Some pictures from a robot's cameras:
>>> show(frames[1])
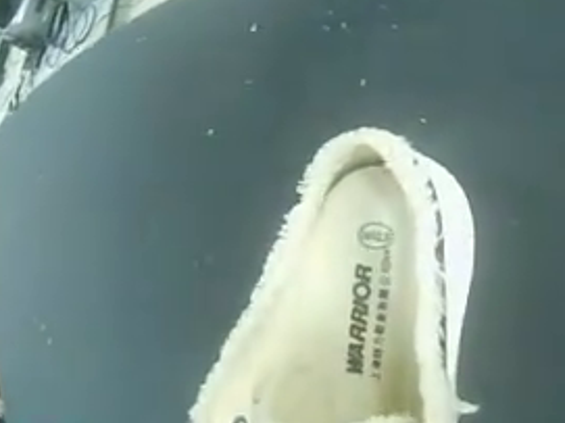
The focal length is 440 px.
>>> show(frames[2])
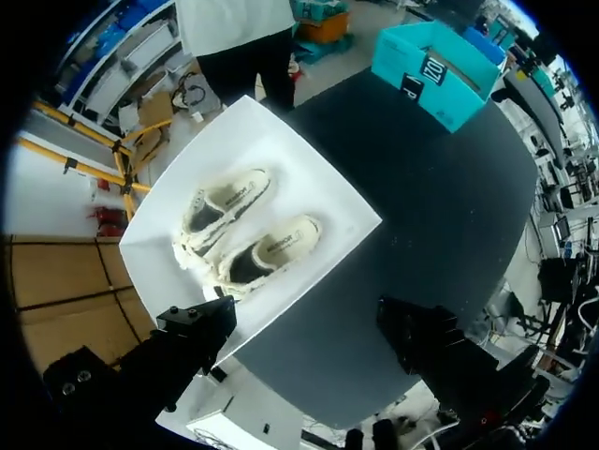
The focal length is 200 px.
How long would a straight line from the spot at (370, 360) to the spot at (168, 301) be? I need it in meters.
Straight line: 0.435 m.
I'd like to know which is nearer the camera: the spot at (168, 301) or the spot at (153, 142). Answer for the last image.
The spot at (168, 301) is closer to the camera.
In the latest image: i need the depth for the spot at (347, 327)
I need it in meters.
It's about 0.352 m away.
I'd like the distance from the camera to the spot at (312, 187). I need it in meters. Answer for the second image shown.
0.378 m from the camera.
